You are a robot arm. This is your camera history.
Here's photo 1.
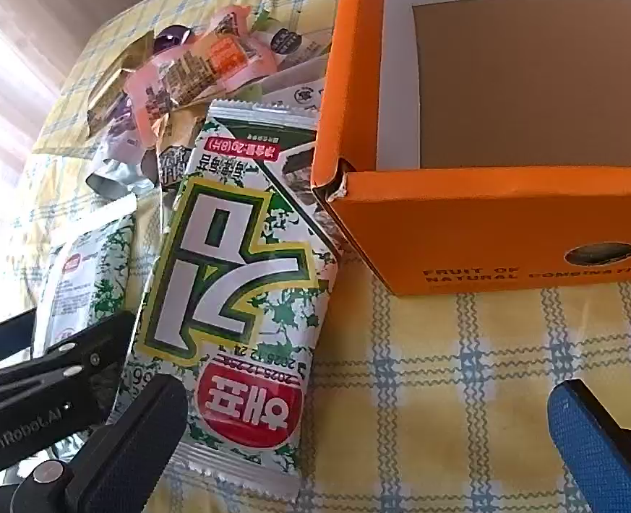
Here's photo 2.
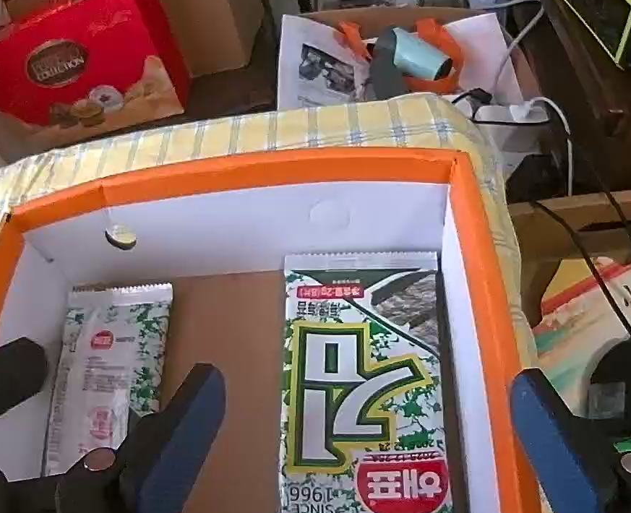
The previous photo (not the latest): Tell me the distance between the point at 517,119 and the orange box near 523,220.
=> 10.2 centimeters
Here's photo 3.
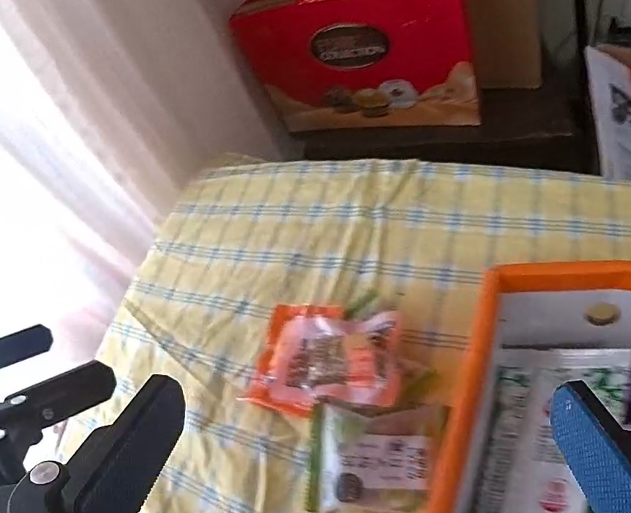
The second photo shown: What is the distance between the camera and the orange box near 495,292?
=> 14.0 centimeters
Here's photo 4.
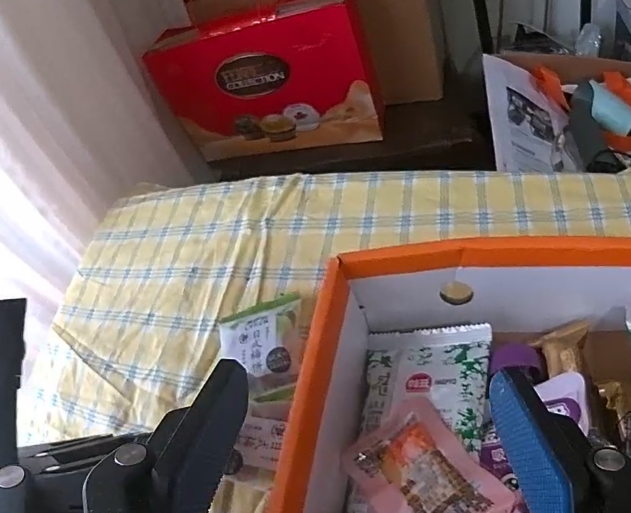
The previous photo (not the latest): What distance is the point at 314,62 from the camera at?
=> 59.5 centimeters
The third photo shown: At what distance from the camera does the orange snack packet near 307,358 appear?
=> 27.1 centimeters
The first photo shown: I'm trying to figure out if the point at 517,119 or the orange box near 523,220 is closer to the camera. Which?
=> the orange box near 523,220
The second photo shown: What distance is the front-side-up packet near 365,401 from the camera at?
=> 18.6 centimeters
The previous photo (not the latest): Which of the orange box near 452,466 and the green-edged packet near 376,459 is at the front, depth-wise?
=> the orange box
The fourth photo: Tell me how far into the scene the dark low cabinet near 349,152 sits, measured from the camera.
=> 67.9 centimeters
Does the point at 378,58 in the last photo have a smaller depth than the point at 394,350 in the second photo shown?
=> no
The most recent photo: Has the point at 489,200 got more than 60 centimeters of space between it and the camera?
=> no
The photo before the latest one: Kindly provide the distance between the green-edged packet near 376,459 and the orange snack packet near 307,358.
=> 7.6 centimeters
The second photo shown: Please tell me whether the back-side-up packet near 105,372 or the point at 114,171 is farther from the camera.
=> the point at 114,171
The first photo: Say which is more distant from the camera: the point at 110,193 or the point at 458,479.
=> the point at 110,193
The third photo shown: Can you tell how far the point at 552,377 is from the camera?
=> 21.1 centimeters
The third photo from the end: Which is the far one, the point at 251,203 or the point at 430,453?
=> the point at 251,203
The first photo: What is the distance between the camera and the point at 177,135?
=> 18.3 centimeters
